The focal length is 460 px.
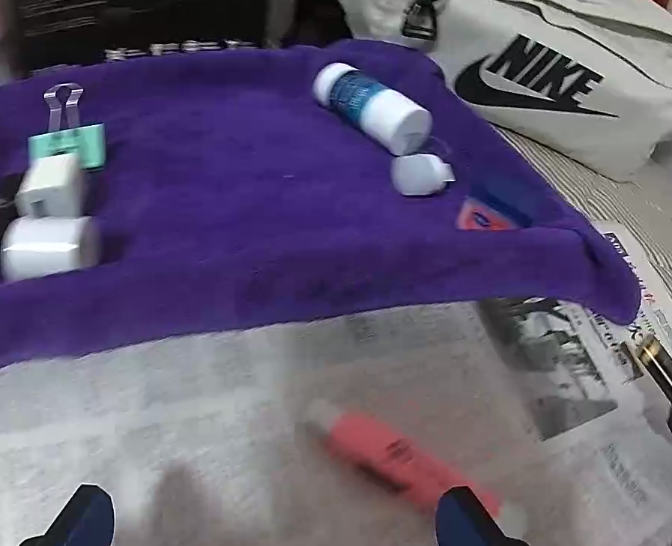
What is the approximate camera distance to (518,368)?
196mm

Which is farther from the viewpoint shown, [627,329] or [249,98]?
[249,98]

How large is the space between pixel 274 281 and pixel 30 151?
0.648 ft

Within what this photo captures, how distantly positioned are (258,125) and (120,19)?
0.166 m

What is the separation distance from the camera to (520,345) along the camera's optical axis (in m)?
0.206

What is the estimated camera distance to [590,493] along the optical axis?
157 millimetres

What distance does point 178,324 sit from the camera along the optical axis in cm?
16.4

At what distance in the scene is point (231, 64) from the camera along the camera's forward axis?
29.5 centimetres

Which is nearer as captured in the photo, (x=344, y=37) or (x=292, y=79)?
(x=292, y=79)

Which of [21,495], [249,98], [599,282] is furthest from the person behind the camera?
[249,98]

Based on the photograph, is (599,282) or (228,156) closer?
(599,282)

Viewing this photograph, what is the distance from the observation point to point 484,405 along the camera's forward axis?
0.178m

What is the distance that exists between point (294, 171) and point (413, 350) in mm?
123

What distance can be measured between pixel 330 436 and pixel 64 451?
9.6cm

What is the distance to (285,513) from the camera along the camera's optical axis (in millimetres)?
132

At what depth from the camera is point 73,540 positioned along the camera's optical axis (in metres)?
0.070

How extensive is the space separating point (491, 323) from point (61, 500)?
19.6 cm

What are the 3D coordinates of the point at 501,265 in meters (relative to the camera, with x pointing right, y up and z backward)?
(0.076, 0.006, -0.204)

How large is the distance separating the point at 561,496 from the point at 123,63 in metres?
0.346

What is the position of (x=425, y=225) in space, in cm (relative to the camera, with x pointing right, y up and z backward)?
(4.8, 2.6, -24.3)

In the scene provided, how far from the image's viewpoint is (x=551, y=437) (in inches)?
6.84

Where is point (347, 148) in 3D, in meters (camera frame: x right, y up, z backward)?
(0.008, 0.078, -0.281)

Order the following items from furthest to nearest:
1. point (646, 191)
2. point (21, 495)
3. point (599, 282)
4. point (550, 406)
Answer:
point (646, 191) > point (599, 282) > point (550, 406) > point (21, 495)
